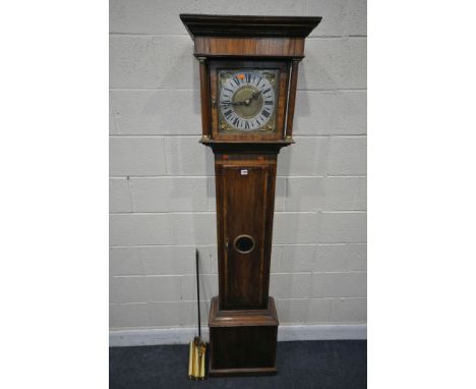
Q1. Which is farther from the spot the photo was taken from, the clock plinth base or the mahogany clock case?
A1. The clock plinth base is the farther one.

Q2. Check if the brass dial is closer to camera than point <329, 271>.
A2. Yes

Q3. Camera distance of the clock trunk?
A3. Close to 2.06 metres.

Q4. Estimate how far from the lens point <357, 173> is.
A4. About 2.32 metres.

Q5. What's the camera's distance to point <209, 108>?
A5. It's about 1.83 metres away.

